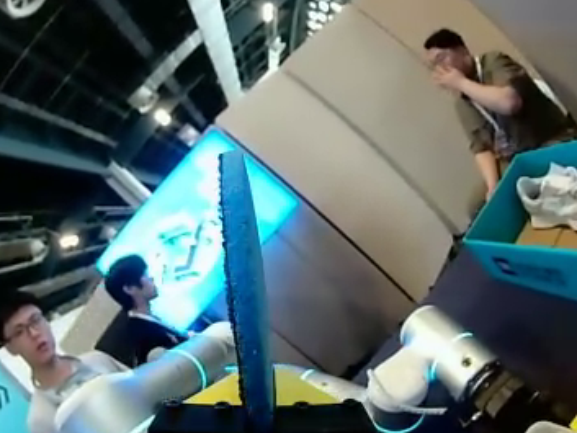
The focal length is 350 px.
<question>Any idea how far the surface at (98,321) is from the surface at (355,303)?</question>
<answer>188cm</answer>
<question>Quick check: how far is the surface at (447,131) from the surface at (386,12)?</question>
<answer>97cm</answer>
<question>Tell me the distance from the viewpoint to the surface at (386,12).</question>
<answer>211cm</answer>
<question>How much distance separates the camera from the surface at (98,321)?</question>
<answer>224cm</answer>
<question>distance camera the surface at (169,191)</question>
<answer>181cm</answer>
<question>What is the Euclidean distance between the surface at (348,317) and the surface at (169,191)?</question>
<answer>133cm</answer>
